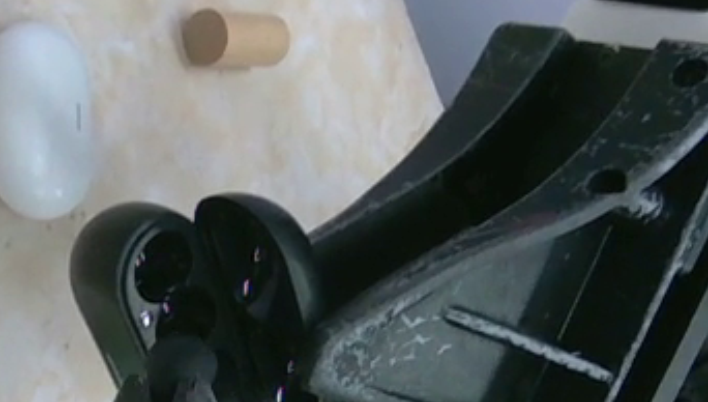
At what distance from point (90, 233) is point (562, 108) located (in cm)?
13.4

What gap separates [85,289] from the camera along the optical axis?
17.0cm

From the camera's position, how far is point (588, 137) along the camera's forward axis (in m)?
0.24

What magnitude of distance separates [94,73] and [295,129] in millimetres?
141

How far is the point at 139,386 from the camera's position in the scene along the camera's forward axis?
134mm

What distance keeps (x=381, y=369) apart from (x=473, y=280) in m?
0.03

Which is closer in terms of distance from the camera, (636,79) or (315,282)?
(315,282)

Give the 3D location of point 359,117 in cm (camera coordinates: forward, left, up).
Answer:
(52.8, 0.0, 4.7)

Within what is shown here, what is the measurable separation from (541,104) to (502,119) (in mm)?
14

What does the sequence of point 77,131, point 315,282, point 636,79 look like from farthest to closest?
1. point 77,131
2. point 636,79
3. point 315,282

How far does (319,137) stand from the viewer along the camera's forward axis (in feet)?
1.59

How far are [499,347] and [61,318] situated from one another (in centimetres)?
16.6

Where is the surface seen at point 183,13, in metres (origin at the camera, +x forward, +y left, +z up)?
(0.399, 0.077, 0.083)

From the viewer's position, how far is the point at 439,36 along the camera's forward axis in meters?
0.67

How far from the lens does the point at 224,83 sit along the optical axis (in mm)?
418

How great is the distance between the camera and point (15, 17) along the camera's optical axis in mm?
312

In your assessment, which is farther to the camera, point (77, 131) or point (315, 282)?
point (77, 131)

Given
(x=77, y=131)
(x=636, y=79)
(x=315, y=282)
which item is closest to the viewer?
(x=315, y=282)

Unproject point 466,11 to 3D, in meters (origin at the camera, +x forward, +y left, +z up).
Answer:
(0.660, -0.072, 0.129)

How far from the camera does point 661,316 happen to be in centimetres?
22.8

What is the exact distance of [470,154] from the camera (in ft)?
0.77

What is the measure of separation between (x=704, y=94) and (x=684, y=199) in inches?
0.91
